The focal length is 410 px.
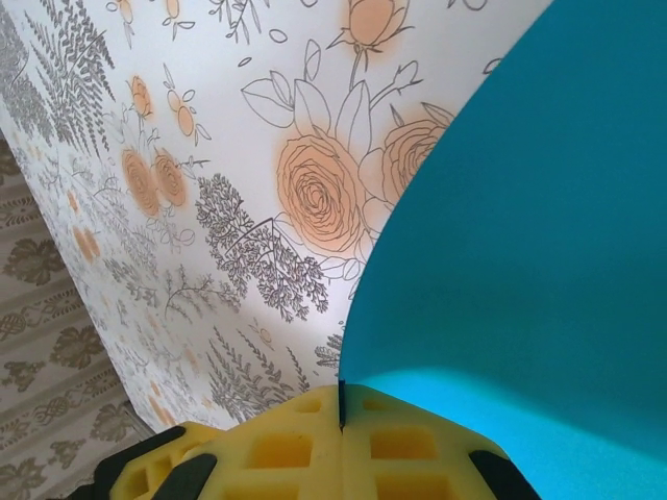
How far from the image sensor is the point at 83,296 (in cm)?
50.1

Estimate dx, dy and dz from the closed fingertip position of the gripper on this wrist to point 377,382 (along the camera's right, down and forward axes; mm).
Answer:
(10, 0, 16)

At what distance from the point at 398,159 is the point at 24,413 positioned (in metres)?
0.693

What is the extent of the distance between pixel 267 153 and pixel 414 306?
0.248ft

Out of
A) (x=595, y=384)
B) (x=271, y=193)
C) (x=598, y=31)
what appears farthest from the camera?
(x=271, y=193)

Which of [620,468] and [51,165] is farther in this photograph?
[51,165]

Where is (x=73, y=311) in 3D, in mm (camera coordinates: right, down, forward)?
(-390, 92, 597)

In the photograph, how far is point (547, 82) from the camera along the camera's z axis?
69mm

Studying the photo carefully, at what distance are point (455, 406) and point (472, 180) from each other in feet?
0.198

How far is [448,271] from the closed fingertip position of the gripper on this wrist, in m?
0.039

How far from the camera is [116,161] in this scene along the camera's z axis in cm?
24.4

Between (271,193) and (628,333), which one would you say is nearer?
(628,333)

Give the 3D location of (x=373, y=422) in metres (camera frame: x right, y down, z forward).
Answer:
(0.007, 0.030, 0.072)

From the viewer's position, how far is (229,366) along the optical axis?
0.246 metres

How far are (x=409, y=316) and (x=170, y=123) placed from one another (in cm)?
14.1

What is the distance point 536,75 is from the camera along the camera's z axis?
7.0 cm

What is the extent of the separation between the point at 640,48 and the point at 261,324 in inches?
6.70

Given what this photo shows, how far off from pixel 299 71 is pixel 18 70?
32.4 centimetres

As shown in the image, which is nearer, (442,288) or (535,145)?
(535,145)

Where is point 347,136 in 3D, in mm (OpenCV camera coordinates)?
(3, -31, 113)

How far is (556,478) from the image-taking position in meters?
0.100

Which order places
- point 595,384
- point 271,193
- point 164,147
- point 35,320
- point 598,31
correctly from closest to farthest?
point 598,31 → point 595,384 → point 271,193 → point 164,147 → point 35,320

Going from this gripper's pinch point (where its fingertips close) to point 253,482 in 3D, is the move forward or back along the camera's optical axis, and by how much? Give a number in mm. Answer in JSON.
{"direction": "back", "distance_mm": 36}

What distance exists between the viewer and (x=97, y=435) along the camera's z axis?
24.81 inches

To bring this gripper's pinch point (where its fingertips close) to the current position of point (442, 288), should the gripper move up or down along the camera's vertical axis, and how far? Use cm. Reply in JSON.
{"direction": "up", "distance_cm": 2.7}

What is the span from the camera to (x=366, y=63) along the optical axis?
0.099m

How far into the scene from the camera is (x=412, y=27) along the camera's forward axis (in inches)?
3.47
